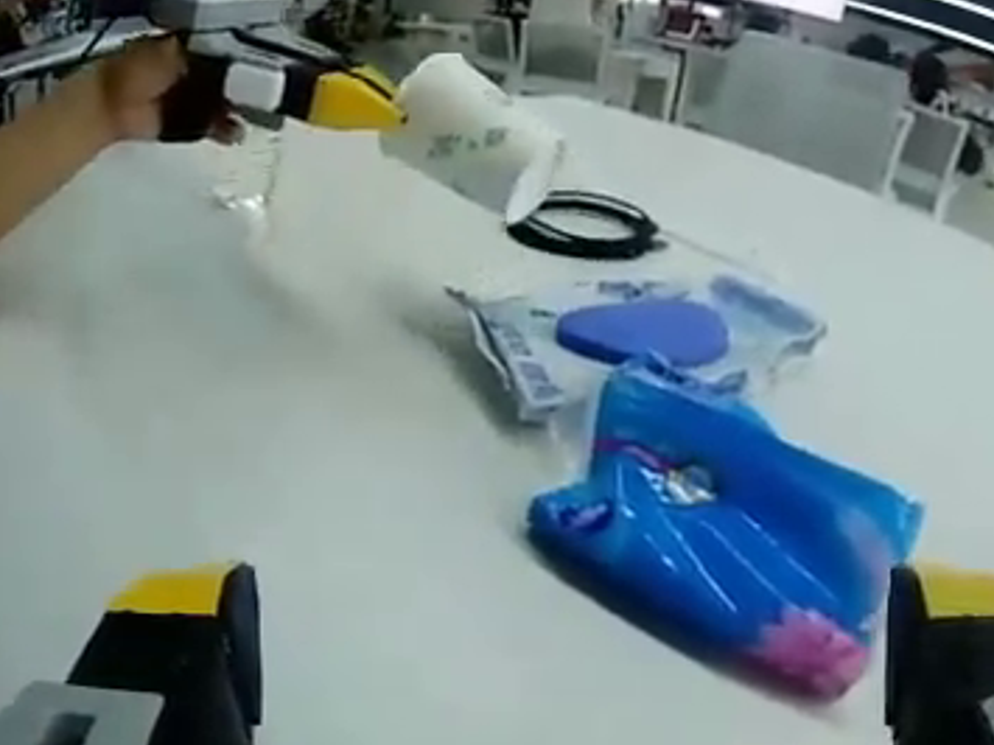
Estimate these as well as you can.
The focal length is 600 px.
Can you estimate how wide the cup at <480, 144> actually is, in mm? 55 mm
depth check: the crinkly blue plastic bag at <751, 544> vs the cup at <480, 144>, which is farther The cup
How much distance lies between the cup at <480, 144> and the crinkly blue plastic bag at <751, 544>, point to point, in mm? 218 mm
